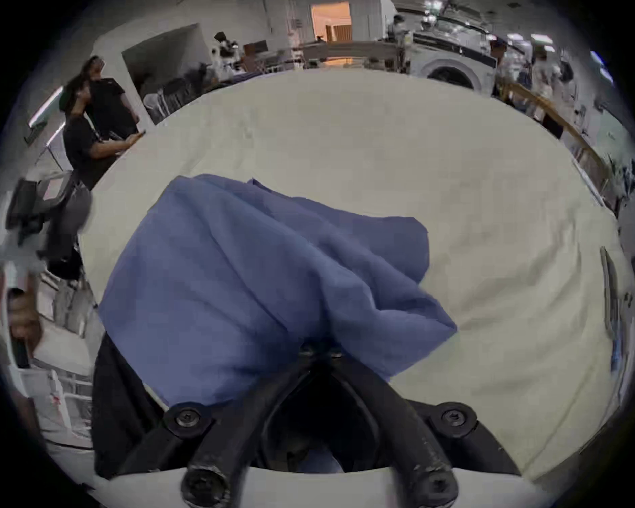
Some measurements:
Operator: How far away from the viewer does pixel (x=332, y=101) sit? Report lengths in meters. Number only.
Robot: 0.280
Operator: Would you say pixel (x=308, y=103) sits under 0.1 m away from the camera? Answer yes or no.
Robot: No
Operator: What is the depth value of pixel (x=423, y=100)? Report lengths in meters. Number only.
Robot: 0.278
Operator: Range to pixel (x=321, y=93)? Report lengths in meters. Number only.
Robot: 0.307
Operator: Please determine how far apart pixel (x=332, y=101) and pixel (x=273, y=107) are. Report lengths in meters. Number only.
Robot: 0.114
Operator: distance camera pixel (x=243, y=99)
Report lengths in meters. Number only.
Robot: 0.362
